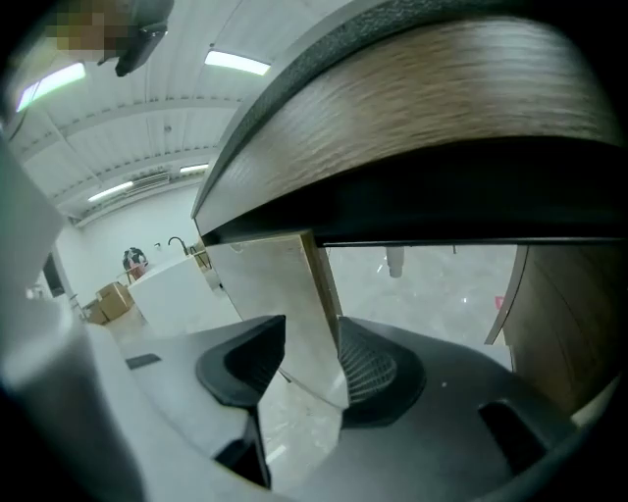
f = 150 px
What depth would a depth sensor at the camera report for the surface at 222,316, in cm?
The camera is 116.8 cm from the surface at 222,316.

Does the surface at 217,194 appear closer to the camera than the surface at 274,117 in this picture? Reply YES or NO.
NO

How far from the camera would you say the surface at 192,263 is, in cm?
Depth: 124.4 cm.

